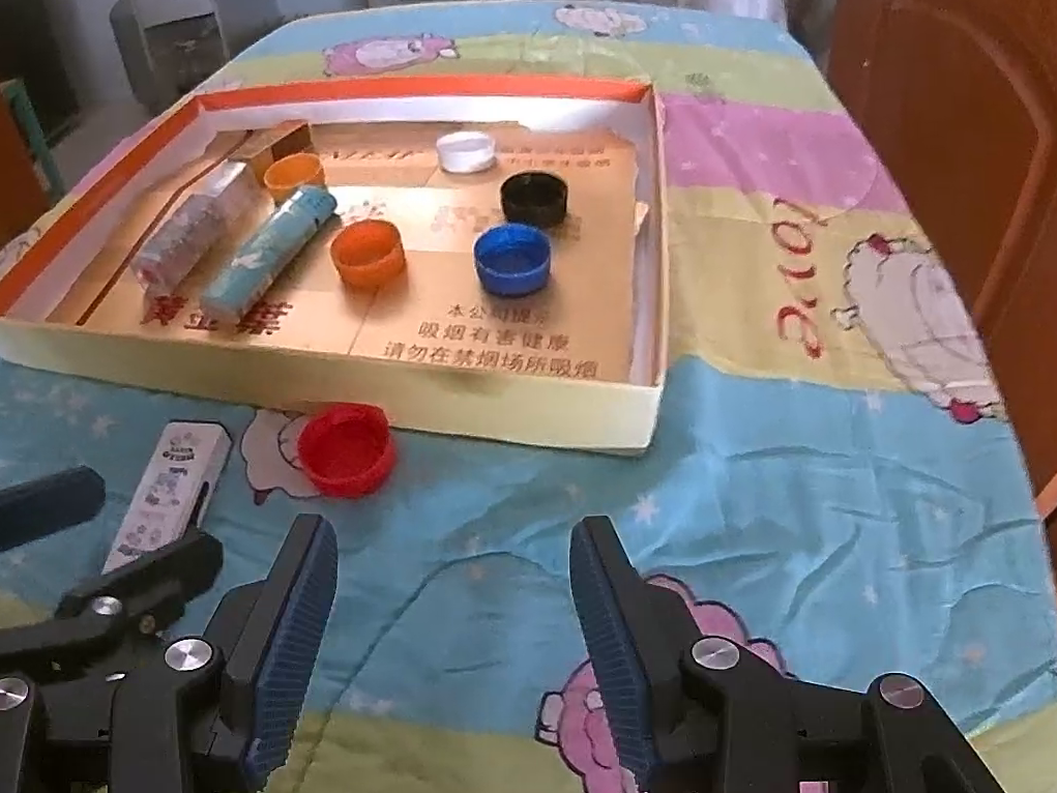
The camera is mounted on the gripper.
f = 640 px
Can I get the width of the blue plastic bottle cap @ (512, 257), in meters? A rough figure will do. That'd be about 0.03 m.
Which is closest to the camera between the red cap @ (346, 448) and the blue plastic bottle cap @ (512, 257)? The red cap sits closer.
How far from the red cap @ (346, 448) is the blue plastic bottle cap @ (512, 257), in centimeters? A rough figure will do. Straight line: 10 cm.
